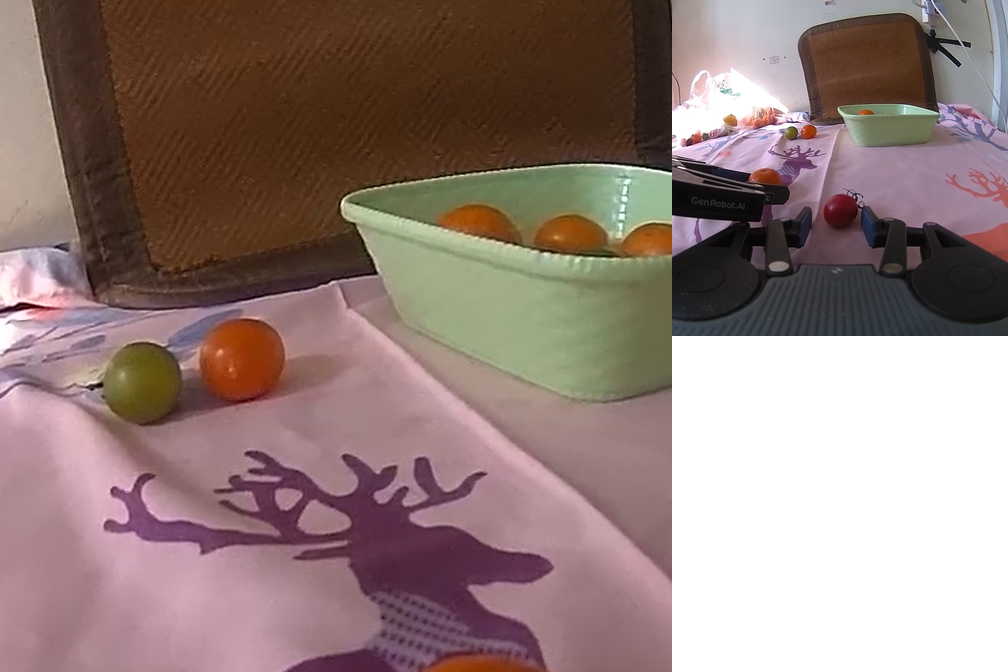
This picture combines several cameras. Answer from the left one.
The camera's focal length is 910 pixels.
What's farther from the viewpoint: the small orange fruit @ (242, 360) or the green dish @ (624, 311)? the small orange fruit
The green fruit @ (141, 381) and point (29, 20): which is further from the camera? point (29, 20)
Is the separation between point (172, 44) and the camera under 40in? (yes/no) yes
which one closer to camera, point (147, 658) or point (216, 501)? point (147, 658)
